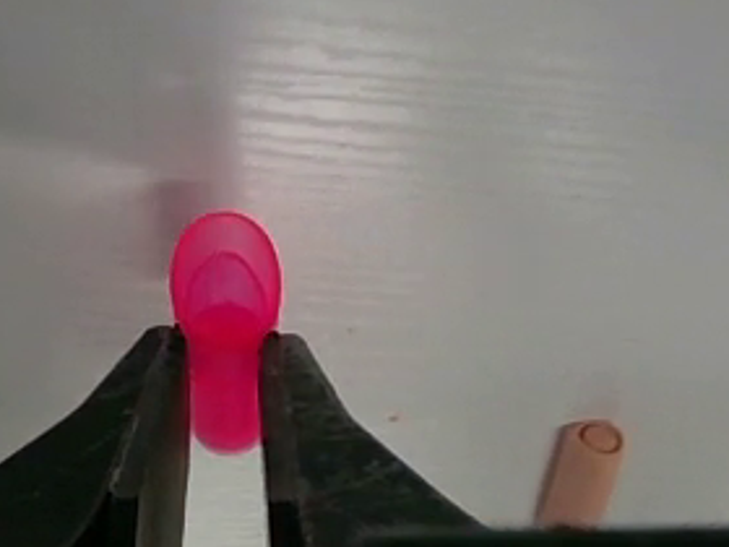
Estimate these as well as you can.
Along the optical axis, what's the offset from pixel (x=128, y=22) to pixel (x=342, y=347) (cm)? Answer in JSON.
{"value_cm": 4.8}
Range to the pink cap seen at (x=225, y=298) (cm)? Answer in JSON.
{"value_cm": 14.5}
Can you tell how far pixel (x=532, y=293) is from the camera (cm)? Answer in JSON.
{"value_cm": 19.9}
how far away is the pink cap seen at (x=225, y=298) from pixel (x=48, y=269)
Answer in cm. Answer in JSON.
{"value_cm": 4.4}
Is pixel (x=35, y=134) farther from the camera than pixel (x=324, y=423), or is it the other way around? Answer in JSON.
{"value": "pixel (x=35, y=134)"}
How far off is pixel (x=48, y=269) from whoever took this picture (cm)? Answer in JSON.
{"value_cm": 17.1}
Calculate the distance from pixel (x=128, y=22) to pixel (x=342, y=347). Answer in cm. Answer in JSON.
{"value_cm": 7.7}
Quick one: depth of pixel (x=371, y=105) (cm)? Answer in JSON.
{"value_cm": 16.7}
